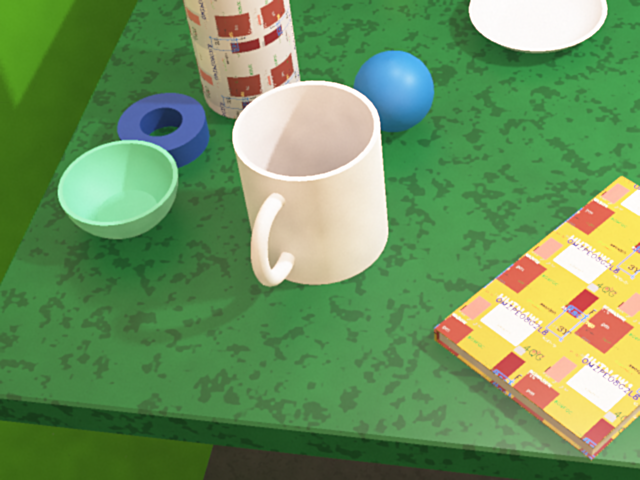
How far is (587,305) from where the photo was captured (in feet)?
2.324

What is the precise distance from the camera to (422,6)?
0.949 m

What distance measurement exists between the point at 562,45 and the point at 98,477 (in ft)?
2.419

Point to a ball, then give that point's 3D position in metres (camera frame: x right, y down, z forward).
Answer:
[396, 89], at (0.053, -0.104, 0.808)

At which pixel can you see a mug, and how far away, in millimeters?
[317, 209], 707 millimeters

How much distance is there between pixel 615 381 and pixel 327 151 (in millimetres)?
248

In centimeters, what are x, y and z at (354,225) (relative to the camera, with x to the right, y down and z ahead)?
(2.2, -0.9, 72.8)

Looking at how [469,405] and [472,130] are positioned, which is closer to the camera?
[469,405]

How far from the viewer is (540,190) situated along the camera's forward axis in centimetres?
79.6

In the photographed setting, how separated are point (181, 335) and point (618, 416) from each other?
0.894 ft

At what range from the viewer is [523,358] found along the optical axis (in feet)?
2.252

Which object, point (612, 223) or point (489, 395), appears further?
point (612, 223)

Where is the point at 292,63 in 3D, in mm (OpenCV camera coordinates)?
(-20, -130, 858)

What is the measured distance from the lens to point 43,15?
1.084 m

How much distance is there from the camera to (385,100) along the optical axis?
810mm

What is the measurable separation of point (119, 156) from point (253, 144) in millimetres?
121

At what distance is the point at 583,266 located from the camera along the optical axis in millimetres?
729

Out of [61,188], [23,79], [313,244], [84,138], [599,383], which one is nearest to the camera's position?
[599,383]

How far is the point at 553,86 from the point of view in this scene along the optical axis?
86.7 centimetres
